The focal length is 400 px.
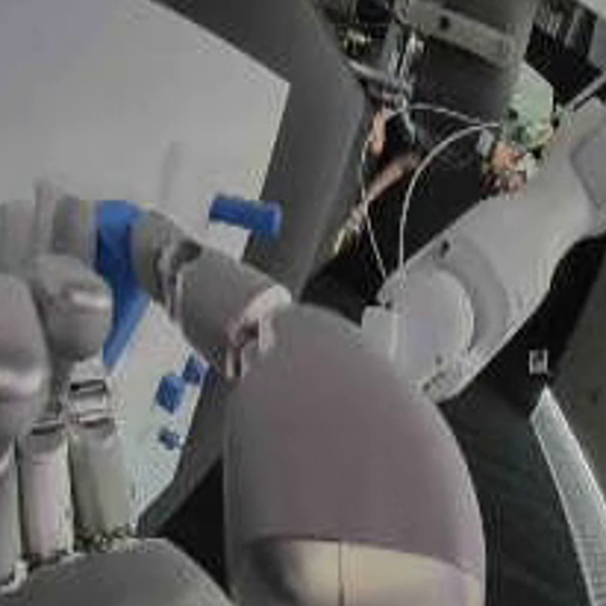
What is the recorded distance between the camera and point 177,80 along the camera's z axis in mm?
179

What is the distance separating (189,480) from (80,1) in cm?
59.0

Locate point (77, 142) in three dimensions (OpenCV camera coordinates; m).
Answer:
(-0.083, -0.051, 0.130)

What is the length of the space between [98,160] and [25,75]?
4.9cm

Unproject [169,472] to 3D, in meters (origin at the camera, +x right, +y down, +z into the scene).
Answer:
(-0.145, 0.157, 0.421)

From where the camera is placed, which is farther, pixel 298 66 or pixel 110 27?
pixel 298 66

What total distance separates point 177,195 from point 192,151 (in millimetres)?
22

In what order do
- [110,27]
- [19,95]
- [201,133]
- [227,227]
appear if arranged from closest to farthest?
1. [19,95]
2. [110,27]
3. [201,133]
4. [227,227]

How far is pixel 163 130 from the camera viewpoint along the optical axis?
0.181 m

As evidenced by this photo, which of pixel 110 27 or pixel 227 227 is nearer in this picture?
pixel 110 27

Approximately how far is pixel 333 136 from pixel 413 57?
0.955 m

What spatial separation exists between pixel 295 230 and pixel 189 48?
377 mm

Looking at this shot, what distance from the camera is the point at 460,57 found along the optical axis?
1234 mm

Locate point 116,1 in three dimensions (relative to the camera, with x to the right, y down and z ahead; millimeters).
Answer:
(-63, -95, 124)

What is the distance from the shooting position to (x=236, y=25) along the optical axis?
0.218 m

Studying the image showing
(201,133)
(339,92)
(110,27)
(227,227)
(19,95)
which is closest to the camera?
(19,95)

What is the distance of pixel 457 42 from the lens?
117.3cm

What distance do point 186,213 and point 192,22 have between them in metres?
0.091

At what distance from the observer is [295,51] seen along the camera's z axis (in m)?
0.320

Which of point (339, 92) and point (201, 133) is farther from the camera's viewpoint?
point (339, 92)

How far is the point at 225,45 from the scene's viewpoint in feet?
0.690

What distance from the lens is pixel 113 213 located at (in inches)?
5.32

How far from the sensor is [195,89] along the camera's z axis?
19.6 centimetres
